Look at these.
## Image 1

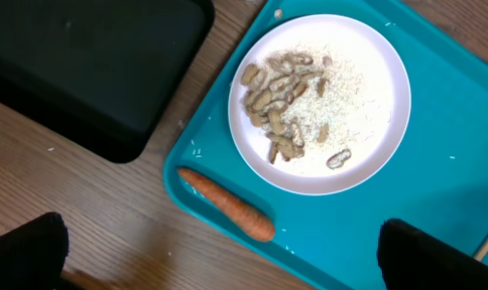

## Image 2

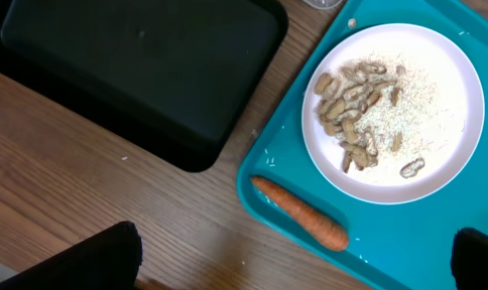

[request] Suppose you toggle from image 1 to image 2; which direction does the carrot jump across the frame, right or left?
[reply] Right
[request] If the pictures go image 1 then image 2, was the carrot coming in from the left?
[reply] Yes
